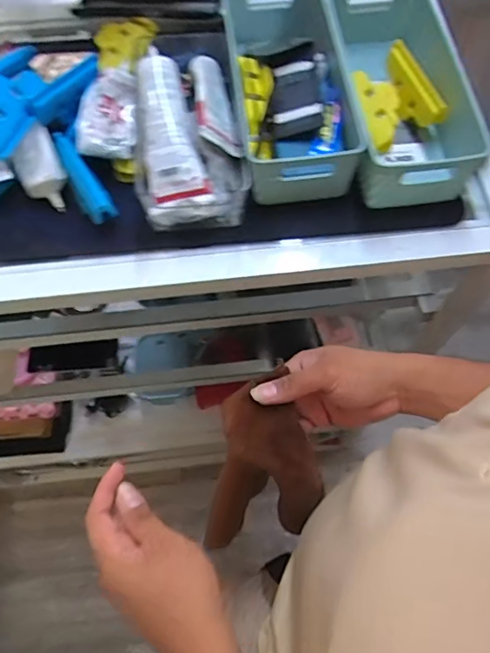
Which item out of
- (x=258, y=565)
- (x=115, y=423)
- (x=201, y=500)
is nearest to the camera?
(x=115, y=423)

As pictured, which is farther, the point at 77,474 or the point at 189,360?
the point at 77,474

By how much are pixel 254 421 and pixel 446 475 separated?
209 mm

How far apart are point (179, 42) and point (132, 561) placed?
471 mm

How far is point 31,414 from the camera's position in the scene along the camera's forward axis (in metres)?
1.14

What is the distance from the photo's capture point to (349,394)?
1.419 ft

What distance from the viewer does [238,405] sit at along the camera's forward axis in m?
0.44

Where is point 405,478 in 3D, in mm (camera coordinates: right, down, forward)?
(92, 87, 295)

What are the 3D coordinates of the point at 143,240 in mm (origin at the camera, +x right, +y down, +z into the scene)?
(-94, -81, 475)

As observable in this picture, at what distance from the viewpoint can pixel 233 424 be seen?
0.44 metres

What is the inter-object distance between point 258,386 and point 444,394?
16.4cm

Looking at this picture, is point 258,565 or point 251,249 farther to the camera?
point 258,565

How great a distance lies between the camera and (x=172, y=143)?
450mm

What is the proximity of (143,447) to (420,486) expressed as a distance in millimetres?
977

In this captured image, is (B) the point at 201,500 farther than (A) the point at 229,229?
Yes

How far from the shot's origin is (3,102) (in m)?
0.46

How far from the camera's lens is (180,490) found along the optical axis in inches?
56.08

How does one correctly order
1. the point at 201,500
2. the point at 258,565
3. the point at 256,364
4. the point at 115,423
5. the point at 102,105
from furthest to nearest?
the point at 201,500, the point at 258,565, the point at 115,423, the point at 256,364, the point at 102,105

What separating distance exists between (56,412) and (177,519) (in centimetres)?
48.0

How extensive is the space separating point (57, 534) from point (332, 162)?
4.273ft

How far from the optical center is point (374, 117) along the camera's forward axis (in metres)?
0.50

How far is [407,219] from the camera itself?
0.48 meters

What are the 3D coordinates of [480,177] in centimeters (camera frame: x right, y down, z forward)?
(22.9, -14.5, 48.9)
